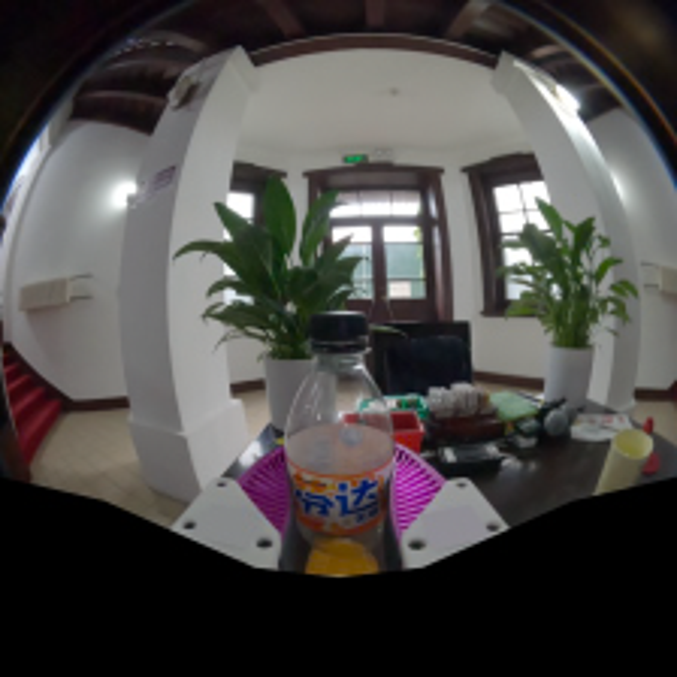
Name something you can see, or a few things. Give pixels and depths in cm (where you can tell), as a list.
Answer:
- dark table [560, 469]
- clear plastic bottle [340, 454]
- white pillar [188, 273]: 106.8 cm

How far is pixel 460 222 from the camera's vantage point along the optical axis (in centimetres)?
310.6

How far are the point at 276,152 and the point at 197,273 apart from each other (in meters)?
3.155

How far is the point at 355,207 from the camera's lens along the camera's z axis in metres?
3.704

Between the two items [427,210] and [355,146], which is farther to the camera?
[427,210]

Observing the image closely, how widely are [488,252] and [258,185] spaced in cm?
350.5

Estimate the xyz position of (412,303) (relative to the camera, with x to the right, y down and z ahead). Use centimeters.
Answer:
(105.4, -48.6, 374.0)

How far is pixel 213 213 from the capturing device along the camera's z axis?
1.224m

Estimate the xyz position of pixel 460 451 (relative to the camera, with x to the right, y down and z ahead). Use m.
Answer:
(0.195, 0.186, 0.366)

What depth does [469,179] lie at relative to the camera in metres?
2.923

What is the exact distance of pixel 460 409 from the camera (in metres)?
0.481

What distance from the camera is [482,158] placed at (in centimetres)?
267.7

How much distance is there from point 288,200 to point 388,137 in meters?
3.449

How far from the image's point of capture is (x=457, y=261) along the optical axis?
319.1cm

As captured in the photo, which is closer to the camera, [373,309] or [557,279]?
[557,279]

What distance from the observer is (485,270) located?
305.3 centimetres

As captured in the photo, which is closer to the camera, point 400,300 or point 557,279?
point 557,279

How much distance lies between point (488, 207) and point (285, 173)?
9.789 feet
